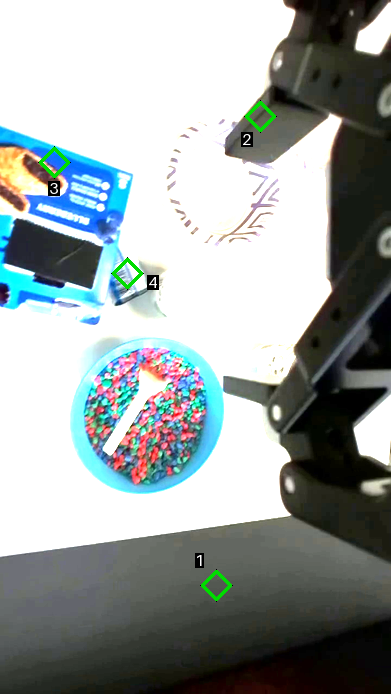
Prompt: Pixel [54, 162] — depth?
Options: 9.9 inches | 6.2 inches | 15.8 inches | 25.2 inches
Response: 15.8 inches

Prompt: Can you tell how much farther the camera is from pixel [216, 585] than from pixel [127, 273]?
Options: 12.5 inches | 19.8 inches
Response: 19.8 inches

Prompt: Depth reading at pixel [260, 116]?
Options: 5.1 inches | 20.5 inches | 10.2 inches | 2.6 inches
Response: 5.1 inches

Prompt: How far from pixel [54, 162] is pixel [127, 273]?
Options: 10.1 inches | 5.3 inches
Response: 5.3 inches

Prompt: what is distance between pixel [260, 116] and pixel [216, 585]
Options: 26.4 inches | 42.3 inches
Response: 42.3 inches

